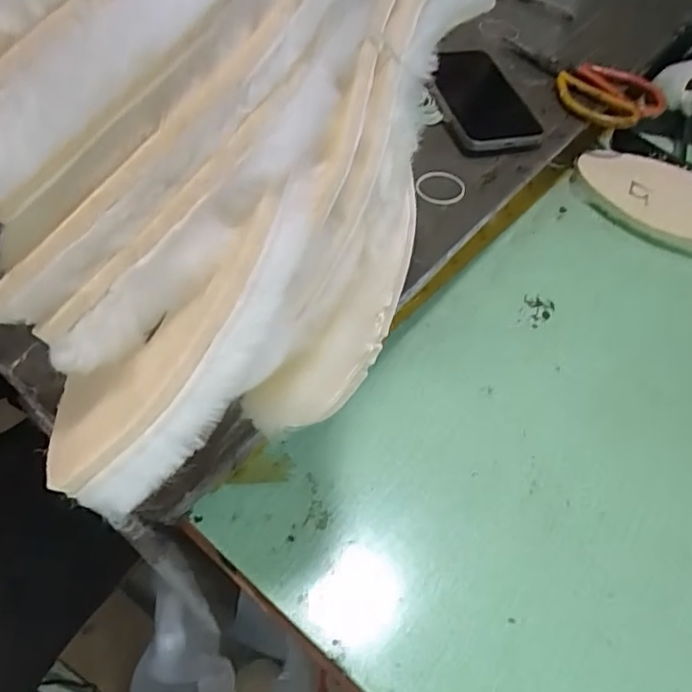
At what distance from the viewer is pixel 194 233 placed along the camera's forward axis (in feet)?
0.607

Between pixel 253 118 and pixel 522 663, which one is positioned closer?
pixel 253 118

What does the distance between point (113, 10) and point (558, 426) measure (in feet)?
1.206

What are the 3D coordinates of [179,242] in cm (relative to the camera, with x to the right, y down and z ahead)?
(-5.3, -3.3, 18.4)

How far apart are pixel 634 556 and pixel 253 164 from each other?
33.3 centimetres

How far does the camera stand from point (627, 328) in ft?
1.571

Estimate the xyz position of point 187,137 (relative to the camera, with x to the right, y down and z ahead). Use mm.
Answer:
(-48, -63, 175)

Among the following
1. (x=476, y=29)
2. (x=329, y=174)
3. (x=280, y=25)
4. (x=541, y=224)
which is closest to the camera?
(x=280, y=25)

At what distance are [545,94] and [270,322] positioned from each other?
532 millimetres

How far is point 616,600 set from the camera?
346 mm

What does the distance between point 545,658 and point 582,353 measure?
229mm

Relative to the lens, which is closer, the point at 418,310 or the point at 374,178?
the point at 374,178

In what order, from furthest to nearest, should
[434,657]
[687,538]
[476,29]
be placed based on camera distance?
1. [476,29]
2. [687,538]
3. [434,657]

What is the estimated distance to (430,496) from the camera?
0.374 meters

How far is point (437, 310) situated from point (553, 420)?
0.122m

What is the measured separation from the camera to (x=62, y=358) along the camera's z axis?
198 mm

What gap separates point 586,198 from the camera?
563 mm

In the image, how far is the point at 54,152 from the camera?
0.171 m

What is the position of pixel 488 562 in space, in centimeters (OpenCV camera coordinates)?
(8.6, 13.1, 35.3)

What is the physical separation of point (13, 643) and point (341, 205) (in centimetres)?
39.1

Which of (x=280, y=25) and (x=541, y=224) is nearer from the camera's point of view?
(x=280, y=25)

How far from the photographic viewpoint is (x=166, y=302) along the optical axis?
0.191 meters

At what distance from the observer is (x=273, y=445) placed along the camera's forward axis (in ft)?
1.272
